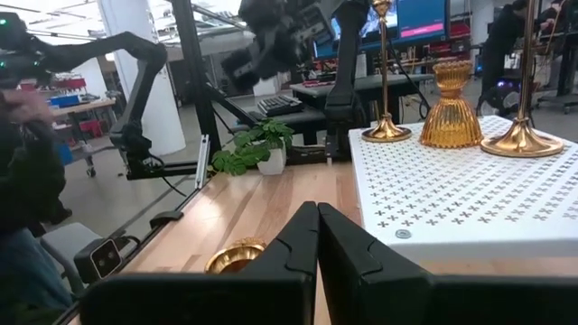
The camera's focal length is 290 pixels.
The 3D distance between the point at (x=351, y=132) and the point at (x=448, y=181) comes to 0.214 meters.
The 3D distance between the point at (x=425, y=165) and the point at (x=250, y=223) comes to 0.312 meters.
The 3D distance between the point at (x=284, y=190) and the point at (x=104, y=245) comes to 0.334 meters.
